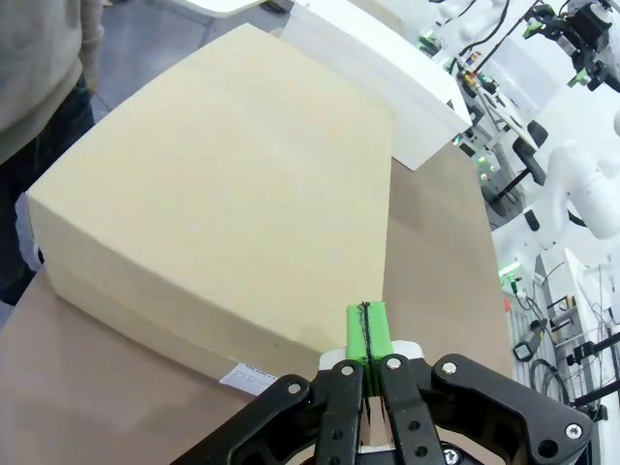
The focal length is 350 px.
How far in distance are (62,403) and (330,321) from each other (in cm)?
19.8

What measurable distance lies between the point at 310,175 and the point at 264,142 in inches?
1.65

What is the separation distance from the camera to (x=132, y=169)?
0.179 m

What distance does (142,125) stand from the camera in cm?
20.0

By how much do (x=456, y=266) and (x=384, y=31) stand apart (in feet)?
1.580

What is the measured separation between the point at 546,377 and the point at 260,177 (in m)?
0.943

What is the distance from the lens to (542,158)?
2.484 meters

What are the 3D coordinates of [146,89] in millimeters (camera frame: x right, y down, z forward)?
(-118, -107, 218)

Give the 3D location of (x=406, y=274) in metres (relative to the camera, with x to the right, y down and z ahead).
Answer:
(0.125, 0.048, 0.451)

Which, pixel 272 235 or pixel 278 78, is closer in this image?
pixel 272 235

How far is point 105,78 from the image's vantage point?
145.0 cm

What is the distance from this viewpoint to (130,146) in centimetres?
18.6

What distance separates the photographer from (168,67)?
172.9 cm

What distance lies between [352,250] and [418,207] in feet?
1.189

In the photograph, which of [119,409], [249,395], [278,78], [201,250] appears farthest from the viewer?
[278,78]

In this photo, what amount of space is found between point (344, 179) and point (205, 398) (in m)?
0.204

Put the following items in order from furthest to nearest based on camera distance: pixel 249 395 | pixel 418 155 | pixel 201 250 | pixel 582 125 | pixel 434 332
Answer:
pixel 582 125, pixel 418 155, pixel 434 332, pixel 249 395, pixel 201 250

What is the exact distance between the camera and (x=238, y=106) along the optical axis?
0.858ft

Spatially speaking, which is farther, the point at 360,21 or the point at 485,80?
the point at 485,80

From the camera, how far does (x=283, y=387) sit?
0.332 ft

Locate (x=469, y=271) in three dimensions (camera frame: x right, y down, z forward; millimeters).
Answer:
(262, 55, 543)

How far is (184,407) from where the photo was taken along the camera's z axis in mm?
231
